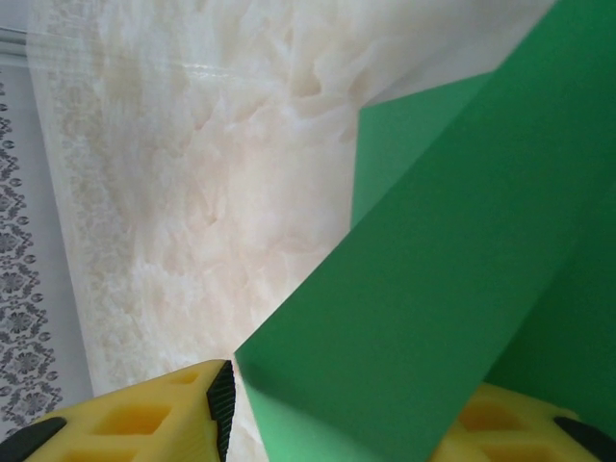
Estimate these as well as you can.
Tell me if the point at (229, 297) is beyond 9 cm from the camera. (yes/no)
Yes.
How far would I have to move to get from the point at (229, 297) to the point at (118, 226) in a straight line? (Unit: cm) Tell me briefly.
Straight-line distance, the point at (229, 297) to the point at (118, 226): 18.0 cm.
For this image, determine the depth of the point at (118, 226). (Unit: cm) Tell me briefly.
The camera sees the point at (118, 226) at a depth of 31.0 cm.
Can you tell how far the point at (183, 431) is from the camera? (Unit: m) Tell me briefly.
The distance between the lens and the point at (183, 431) is 0.062 m.
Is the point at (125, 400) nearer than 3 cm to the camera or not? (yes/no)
No.
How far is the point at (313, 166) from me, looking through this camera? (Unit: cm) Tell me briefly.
The camera sees the point at (313, 166) at a depth of 12.2 cm.
